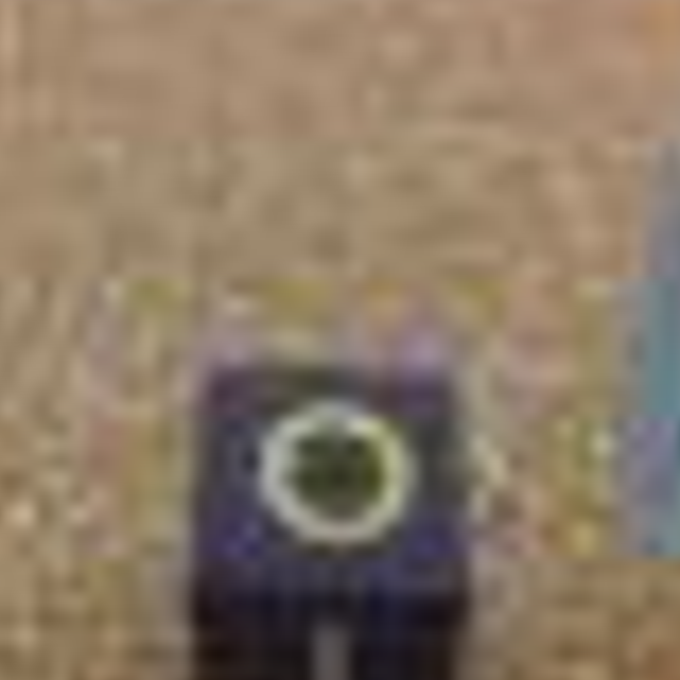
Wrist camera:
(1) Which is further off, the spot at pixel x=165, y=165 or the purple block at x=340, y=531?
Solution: the spot at pixel x=165, y=165
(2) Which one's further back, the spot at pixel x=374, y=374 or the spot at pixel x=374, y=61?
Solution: the spot at pixel x=374, y=61
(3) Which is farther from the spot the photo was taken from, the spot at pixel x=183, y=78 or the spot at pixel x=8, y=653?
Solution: the spot at pixel x=183, y=78
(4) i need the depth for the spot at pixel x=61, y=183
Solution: 12.2 inches
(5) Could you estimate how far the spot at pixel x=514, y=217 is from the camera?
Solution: 12.2 inches
